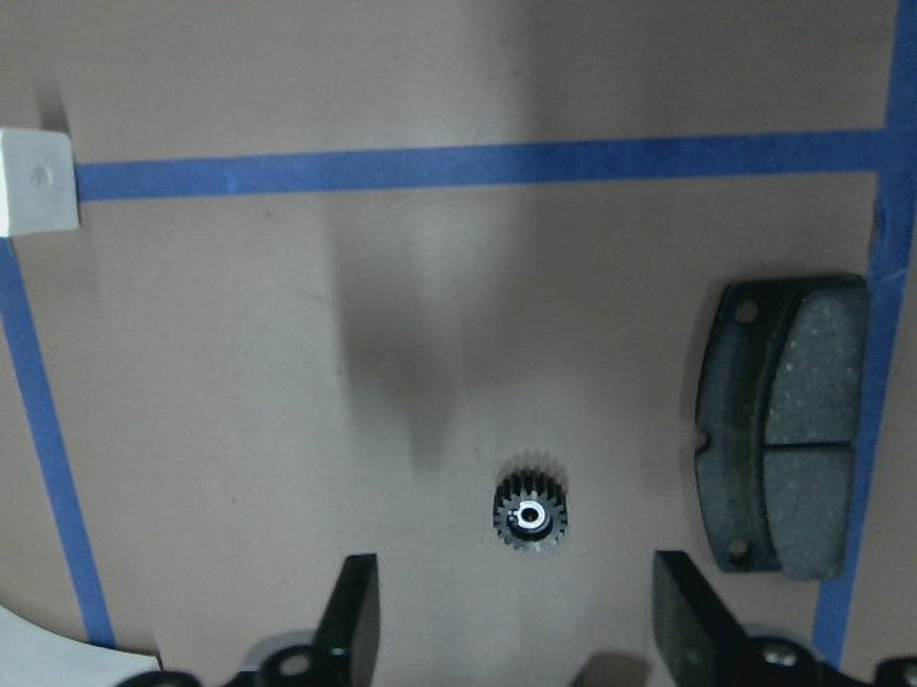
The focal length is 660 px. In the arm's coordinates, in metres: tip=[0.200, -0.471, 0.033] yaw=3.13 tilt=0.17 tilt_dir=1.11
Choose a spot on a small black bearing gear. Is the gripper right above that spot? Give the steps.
Small black bearing gear: pixel (530, 501)
Where the gripper would land: (514, 510)
Gap right in the image: about 0.004 m
Gap up in the image: about 0.003 m
Image right, in the arm's axes = (cos(yaw), sin(yaw)) = (cos(3.13), sin(3.13)) = (-1.000, 0.012)
Image up, in the arm's axes = (-sin(yaw), cos(yaw)) = (-0.012, -1.000)
Move = gap right * image right + gap up * image up = 0.004 * (-1.000, 0.012) + 0.003 * (-0.012, -1.000) = (-0.004, -0.003) m
Goal = tip + move = (0.200, -0.471) + (-0.004, -0.003) = (0.196, -0.474) m
Distance to move = sqrt((-0.004)^2 + (-0.003)^2) = 0.005 m
Lined up (within 0.02 m)? 0.005 < 0.02, so yes
